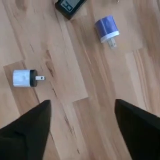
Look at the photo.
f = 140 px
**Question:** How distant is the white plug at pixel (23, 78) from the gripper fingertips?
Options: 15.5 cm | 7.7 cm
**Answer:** 15.5 cm

